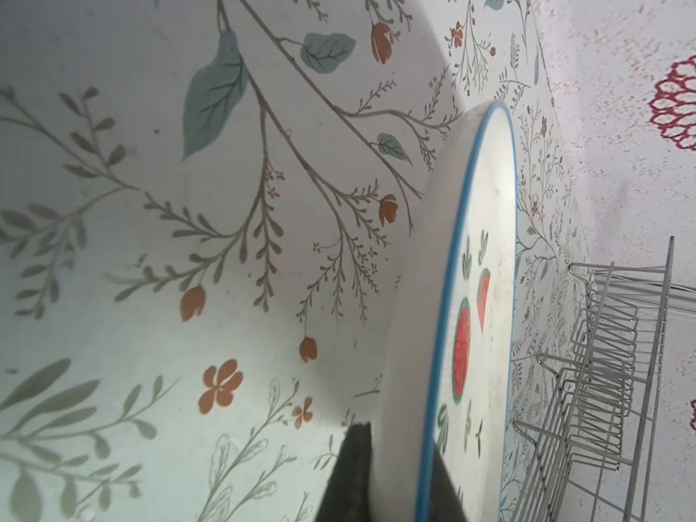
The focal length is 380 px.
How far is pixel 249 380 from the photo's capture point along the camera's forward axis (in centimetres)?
15.1

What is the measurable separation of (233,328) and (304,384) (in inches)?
1.80

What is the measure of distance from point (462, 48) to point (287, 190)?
15.4 cm

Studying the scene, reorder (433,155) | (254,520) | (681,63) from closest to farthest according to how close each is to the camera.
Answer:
1. (254,520)
2. (433,155)
3. (681,63)

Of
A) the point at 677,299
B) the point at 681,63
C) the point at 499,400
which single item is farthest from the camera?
the point at 677,299

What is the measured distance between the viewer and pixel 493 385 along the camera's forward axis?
247 millimetres

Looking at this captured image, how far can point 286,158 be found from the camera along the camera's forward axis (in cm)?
14.5

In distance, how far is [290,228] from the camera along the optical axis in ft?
0.499

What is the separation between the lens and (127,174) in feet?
0.361

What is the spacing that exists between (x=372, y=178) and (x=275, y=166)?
0.054 m

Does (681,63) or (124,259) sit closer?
(124,259)

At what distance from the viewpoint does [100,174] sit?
0.106 m

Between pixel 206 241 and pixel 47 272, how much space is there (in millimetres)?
39

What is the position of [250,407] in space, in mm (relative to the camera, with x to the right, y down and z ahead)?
(-36, 51, 154)

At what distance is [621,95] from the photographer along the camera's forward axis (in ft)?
1.244

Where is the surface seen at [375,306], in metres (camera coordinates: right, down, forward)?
(0.015, 0.021, 0.199)

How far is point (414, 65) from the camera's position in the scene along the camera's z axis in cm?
18.9

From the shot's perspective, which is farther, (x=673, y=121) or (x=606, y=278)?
(x=606, y=278)

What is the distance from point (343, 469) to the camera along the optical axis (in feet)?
0.261

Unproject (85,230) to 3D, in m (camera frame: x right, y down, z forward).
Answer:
(-0.067, -0.008, 0.106)

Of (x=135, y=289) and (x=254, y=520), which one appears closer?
(x=135, y=289)

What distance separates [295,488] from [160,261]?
0.115 m

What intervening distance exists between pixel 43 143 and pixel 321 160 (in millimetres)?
87
